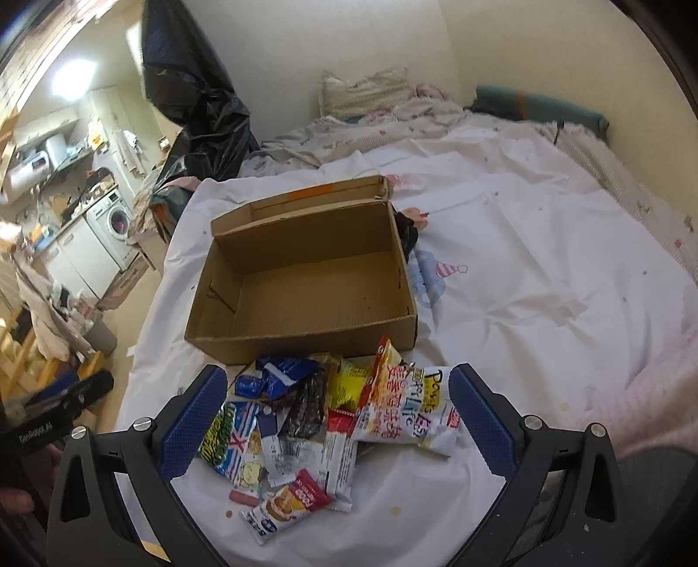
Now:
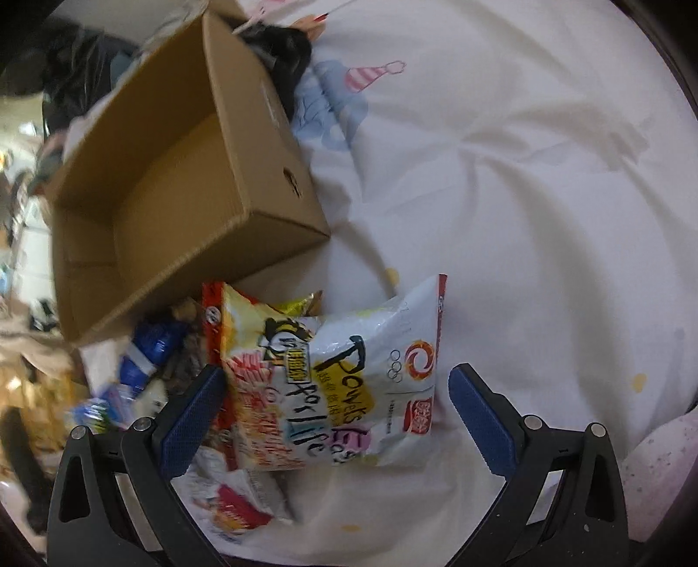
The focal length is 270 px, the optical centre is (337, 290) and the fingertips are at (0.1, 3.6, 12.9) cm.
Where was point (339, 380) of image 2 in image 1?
[431, 384]
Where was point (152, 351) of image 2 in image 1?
[289, 372]
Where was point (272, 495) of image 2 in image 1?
[350, 474]
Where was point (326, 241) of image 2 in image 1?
[413, 348]
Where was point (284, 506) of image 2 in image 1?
[350, 489]
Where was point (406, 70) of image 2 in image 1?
[467, 271]
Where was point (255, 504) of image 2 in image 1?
[327, 486]
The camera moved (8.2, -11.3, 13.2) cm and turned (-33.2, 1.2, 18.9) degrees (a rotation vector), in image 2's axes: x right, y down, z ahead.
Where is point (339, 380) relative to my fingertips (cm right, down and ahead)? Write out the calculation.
Same point in image 1: (431, 384)
Lens distortion: small
Corrected for the turn = (431, 384) rotated by (33.2, -1.2, -18.9) degrees = (424, 190)
Shift in y = 190 - 380 = -190 px
Pixels from centre = 190 - 290 = -100 px
Depth = (focal length * move down - pixels from centre * move ahead) / shift = (270 * (-11.3) - (-100) * 13.2) / (-190) = (-3051 - (-1320)) / (-190) = -1731 / (-190) = 9.1 cm
Right of the camera ~ 0.1 cm
Down from the camera ~ 3.2 cm
From the fingertips = (right, down, depth) - fingertips = (0.1, 3.2, 9.1) - (0.1, 3.6, 12.9) = (0.0, -0.4, -3.8) cm
Between the fingers? maybe
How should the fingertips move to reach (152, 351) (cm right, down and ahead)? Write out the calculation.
Same point in image 1: (289, 372)
Lens distortion: too large to triangulate
Estimated depth ~ 16.4 cm
Right of the camera ~ -14.0 cm
Down from the camera ~ 4.6 cm
From the fingertips = (right, down, depth) - fingertips = (-14.0, 4.6, 16.4) - (0.1, 3.6, 12.9) = (-14.1, 1.0, 3.5) cm
Between the fingers? no
